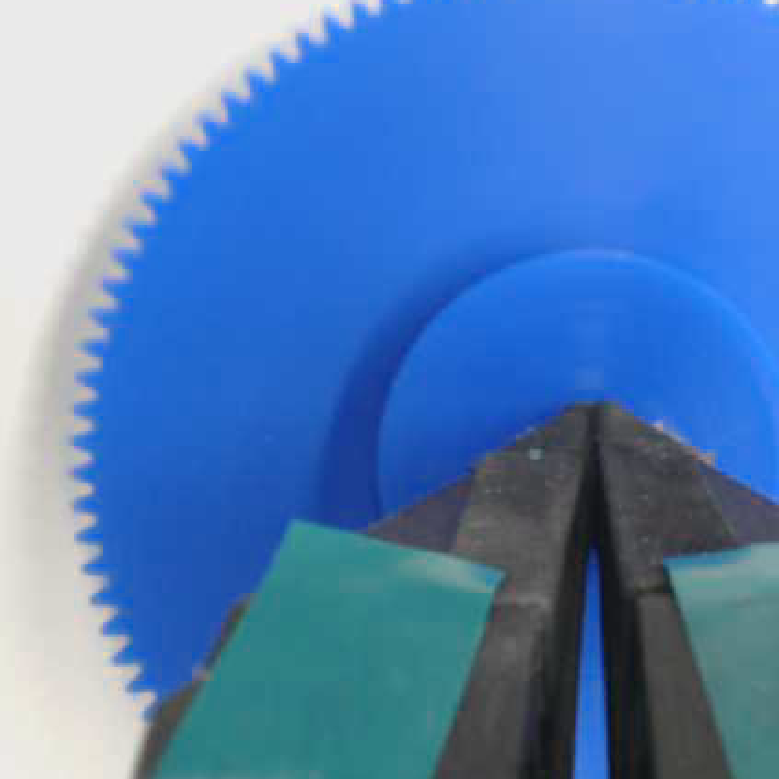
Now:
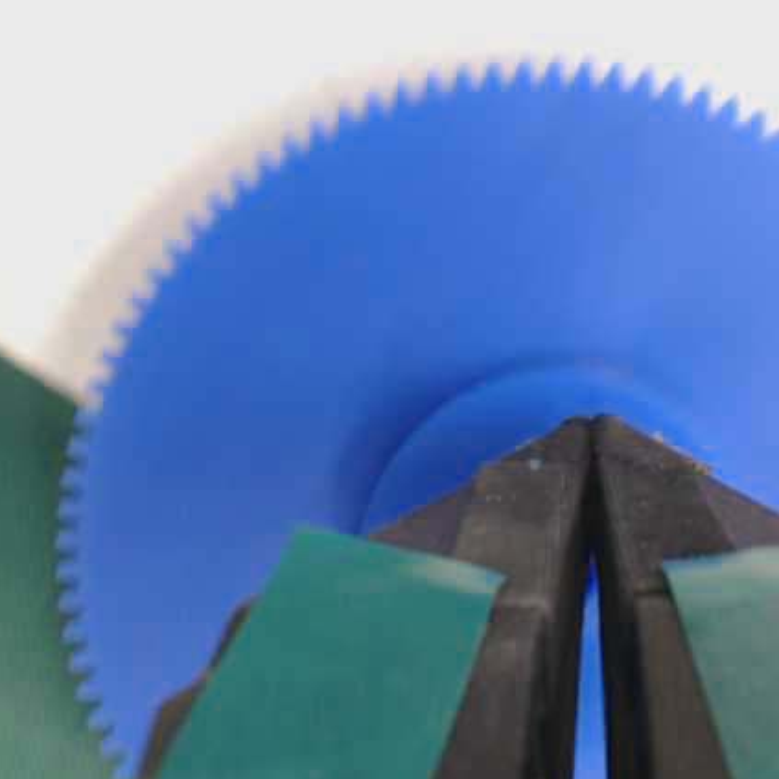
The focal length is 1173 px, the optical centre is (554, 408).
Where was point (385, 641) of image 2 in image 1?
on the gripper
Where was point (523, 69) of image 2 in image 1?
out of view
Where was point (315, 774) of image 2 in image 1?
on the gripper
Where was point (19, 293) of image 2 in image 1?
out of view
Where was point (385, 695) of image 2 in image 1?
on the gripper
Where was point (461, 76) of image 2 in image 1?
out of view
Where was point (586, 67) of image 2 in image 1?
out of view
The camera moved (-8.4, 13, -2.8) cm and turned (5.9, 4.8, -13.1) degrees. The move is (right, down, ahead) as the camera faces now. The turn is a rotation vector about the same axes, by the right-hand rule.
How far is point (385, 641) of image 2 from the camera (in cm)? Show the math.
Match in image 1: it moves with the camera, so can't triangulate
Estimated depth ~ 7.7 cm
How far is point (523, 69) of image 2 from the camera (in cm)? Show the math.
Match in image 1: out of view, so can't triangulate
Estimated depth ~ 18.4 cm
